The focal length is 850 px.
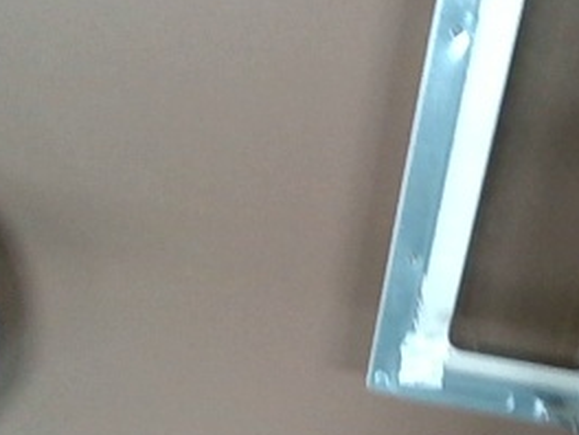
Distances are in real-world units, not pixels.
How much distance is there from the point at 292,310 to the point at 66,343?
0.462 feet

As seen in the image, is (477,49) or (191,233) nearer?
(477,49)

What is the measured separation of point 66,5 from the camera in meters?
0.471

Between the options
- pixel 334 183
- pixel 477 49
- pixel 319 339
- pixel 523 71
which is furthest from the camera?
pixel 319 339

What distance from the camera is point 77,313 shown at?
529 mm

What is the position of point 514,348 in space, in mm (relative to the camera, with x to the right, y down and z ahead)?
(138, 80, 503)

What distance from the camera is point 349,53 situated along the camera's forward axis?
460 mm

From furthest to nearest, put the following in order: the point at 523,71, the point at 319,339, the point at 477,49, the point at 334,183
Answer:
the point at 319,339
the point at 334,183
the point at 523,71
the point at 477,49

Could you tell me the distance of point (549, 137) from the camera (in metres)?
0.461

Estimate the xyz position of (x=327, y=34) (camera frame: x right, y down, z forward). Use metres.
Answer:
(0.022, -0.096, 0.458)

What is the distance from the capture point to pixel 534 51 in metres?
0.448

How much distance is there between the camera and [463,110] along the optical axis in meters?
0.423

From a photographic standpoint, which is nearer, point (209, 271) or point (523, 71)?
point (523, 71)

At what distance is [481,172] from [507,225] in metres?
0.062

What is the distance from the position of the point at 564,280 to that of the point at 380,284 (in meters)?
0.110

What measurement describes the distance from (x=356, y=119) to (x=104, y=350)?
0.695 feet

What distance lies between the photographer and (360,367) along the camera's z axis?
1.700 feet

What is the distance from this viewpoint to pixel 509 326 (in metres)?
0.498

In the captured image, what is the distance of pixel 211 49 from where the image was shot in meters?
0.469

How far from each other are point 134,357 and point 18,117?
0.154 m

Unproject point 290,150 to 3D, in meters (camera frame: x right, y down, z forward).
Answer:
(0.002, -0.037, 0.481)

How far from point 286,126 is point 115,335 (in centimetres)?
16.9
